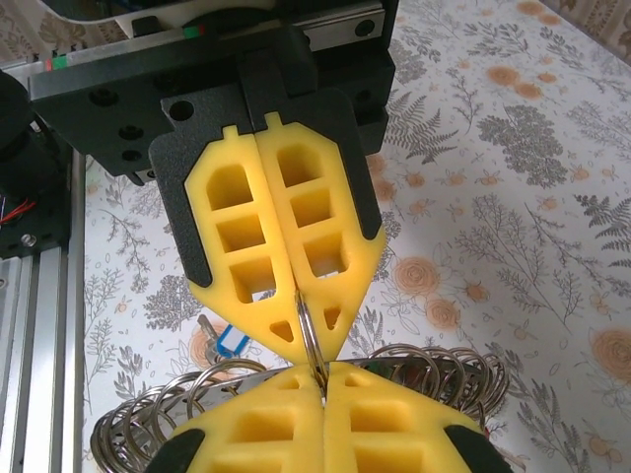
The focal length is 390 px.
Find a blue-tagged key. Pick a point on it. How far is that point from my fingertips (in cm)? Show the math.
Where the fingertips would meet: at (323, 382), depth ≈ 9.3 cm
Blue-tagged key: at (231, 344), depth ≈ 33.3 cm
Forward = object depth - fingertip depth = 33.3 - 9.3 = 24.0 cm
Right of the fingertips ≈ -7.7 cm
Down from the fingertips ≈ 5.8 cm
Distance = sqrt(forward^2 + right^2 + down^2) = sqrt(24.0^2 + (-7.7)^2 + 5.8^2) = 25.9 cm
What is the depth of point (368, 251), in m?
0.097
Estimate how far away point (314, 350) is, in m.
0.093
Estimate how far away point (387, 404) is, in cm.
7.0
